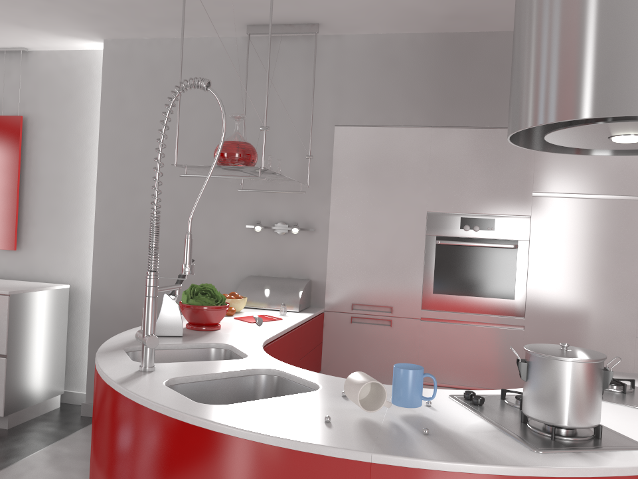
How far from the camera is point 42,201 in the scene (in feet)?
14.4

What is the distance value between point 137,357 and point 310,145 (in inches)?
70.0

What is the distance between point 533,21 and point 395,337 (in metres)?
2.36

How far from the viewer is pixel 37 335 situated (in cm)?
394

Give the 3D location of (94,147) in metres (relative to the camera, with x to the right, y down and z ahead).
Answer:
(-1.64, -0.67, 4.29)

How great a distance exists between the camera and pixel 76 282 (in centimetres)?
432

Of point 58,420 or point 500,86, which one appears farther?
point 58,420

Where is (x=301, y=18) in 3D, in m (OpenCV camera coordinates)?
(-0.11, -1.30, 3.47)

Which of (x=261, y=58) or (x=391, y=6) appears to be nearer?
(x=391, y=6)

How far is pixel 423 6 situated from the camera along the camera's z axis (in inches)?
126

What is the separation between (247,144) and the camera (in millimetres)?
2805

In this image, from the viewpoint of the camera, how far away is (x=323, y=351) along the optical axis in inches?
146

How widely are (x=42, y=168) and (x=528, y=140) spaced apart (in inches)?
145

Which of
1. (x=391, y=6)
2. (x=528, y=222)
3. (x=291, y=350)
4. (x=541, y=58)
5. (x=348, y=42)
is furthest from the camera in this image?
(x=348, y=42)

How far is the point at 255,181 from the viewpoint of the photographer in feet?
11.1

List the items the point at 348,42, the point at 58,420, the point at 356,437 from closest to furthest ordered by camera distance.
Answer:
the point at 356,437, the point at 348,42, the point at 58,420

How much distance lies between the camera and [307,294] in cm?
363

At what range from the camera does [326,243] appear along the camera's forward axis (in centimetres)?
371

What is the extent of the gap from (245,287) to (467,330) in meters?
1.35

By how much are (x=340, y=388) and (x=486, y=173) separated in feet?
7.08

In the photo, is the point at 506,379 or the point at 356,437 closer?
the point at 356,437

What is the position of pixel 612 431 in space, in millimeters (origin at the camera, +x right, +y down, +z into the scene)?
(733, 480, 1474)

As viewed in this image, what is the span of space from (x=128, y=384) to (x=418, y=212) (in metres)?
2.32
